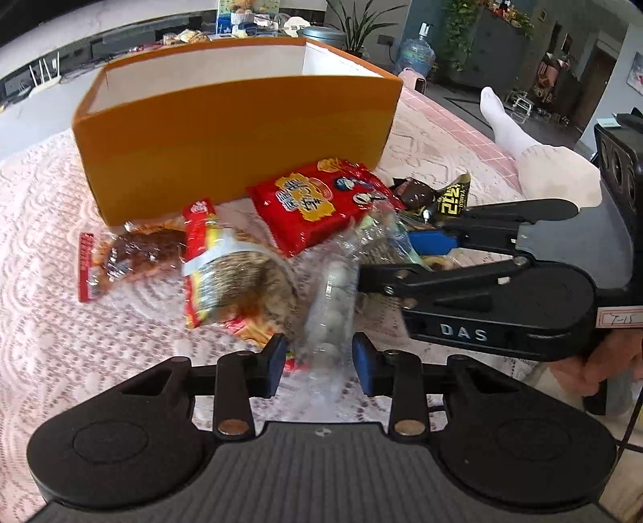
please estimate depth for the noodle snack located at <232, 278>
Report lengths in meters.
0.146 m
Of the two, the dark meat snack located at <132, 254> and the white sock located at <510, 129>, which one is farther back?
the white sock
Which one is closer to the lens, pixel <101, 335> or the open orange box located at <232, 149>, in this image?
pixel <101, 335>
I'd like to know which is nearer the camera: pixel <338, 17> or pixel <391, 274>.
pixel <391, 274>
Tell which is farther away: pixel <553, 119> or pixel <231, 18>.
pixel <553, 119>
